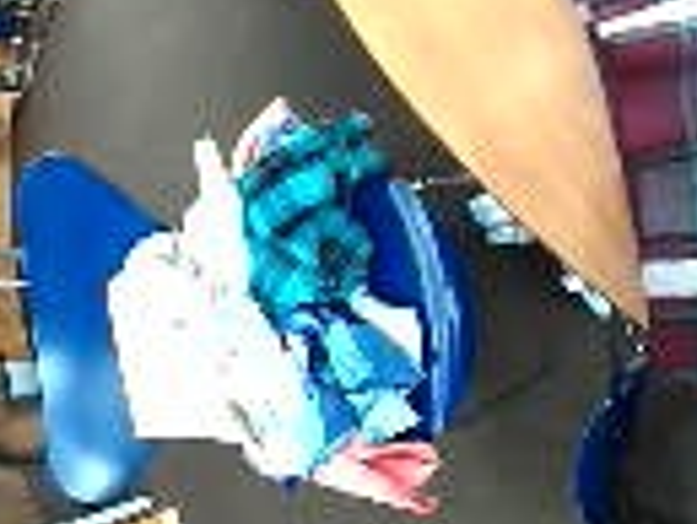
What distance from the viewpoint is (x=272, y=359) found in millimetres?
544

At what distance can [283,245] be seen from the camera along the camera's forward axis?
521mm

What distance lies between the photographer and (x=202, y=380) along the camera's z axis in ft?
1.79

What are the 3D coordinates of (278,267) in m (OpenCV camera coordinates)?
(-0.086, 0.008, 0.522)

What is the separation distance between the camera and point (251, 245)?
0.53 m

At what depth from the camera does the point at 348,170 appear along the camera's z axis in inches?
19.99

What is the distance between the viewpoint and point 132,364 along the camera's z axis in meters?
0.60

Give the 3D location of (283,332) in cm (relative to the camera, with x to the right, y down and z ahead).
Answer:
(-8.4, 9.2, 55.2)

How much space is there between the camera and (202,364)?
535mm

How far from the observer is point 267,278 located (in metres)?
0.53

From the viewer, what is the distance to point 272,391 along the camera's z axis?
0.54m
